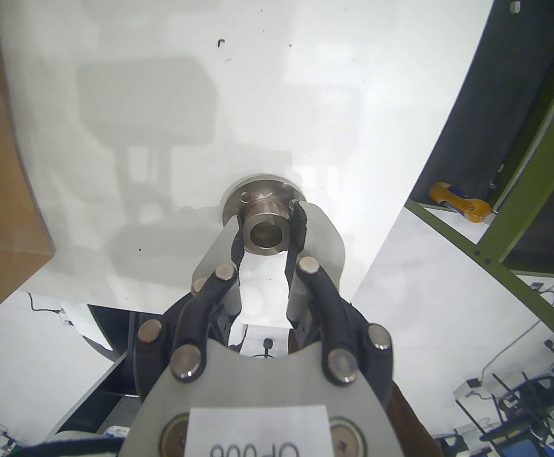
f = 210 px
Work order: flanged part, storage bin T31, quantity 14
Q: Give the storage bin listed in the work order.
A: T31
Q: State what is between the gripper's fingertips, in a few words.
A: A round metal flanged part
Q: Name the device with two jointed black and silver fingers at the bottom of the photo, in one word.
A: Gripper
Q: Tell me which of the surface at [414, 247] and the metal flanged bushing at [259, 203] sits nearer to the lens.
A: the metal flanged bushing at [259, 203]
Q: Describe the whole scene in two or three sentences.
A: A two-fingered gripper reaches over a white surface, with its fingers on either side of a round metal part with a flange. A brown object is at the left edge, and green framing with a yellow item beside it is at the right. Cables and dark equipment are visible in the background near the bottom.
